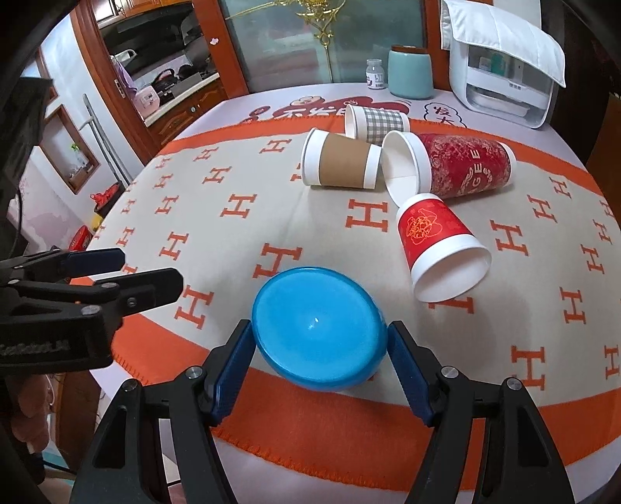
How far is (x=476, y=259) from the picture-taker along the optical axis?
171mm

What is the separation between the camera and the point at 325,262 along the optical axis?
0.25m

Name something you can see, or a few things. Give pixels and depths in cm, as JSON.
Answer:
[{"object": "checked cup", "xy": [379, 120], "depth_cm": 29.1}, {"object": "brown-sleeved cup", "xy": [342, 165], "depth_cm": 25.8}, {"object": "large red cup", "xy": [458, 165], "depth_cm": 20.4}, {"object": "blue cup", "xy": [319, 328], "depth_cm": 10.8}, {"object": "small red paper cup", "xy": [439, 252], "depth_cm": 15.8}, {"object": "blanket", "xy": [241, 186], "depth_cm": 34.7}]

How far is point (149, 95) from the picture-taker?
97.3cm

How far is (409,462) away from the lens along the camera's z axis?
135mm

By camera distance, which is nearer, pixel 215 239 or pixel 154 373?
pixel 154 373

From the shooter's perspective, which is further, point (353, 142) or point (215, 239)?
point (215, 239)

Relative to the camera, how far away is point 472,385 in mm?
65

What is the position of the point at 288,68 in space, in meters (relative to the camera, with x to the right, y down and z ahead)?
(-0.111, -0.690, 0.612)

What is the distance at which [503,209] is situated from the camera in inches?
9.61

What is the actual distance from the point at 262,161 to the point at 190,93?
5.410 feet

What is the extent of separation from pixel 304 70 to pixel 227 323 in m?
0.83

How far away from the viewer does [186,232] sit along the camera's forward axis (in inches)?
12.50

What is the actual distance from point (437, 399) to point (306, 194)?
287 mm

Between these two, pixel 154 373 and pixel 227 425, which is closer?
pixel 227 425

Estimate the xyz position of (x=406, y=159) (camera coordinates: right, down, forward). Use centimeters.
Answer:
(10.4, -12.9, 25.5)

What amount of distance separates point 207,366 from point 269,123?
21.26 inches

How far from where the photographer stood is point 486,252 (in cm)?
15.8
